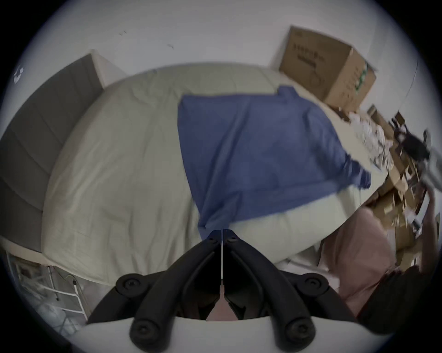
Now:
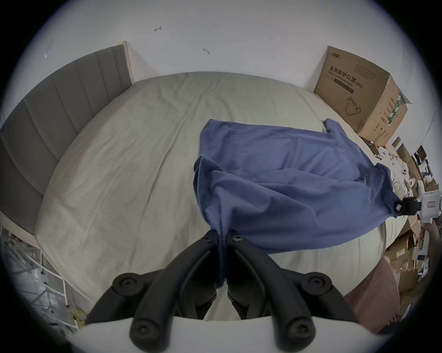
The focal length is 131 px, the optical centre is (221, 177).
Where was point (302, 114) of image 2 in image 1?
[263, 91]
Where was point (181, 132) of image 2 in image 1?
[157, 123]
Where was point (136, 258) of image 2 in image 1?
[136, 224]
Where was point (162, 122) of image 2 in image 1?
[139, 118]
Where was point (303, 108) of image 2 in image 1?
[265, 86]
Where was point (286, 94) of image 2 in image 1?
[248, 75]
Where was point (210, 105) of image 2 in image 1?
[178, 97]
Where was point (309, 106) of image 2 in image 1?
[271, 83]
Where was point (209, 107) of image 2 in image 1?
[177, 99]
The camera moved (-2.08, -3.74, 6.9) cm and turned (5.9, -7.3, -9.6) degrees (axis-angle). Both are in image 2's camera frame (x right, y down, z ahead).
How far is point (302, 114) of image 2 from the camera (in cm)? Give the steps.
Match in image 1: (263, 91)
Lens distortion: too large to triangulate
Depth ≈ 42.7 cm
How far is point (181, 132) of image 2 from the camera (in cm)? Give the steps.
Match in image 1: (157, 123)
Lens distortion: too large to triangulate
Depth ≈ 30.0 cm
